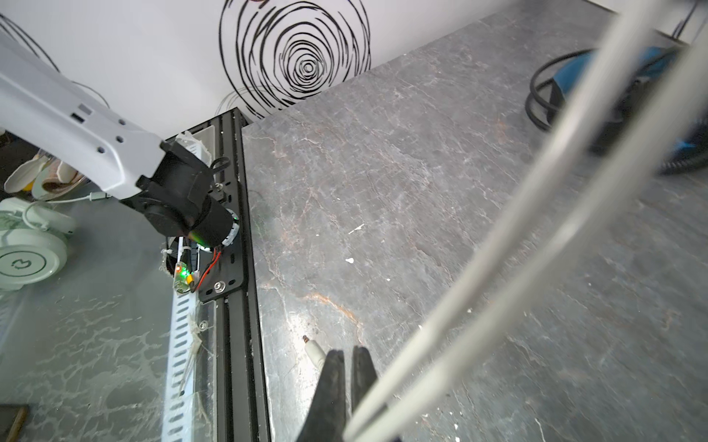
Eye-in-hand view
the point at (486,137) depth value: 37 cm
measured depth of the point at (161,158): 26 cm
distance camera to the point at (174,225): 29 cm
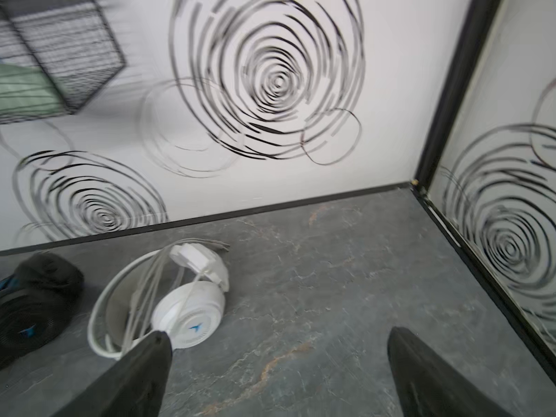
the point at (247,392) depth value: 31 cm
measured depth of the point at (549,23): 28 cm
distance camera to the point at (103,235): 59 cm
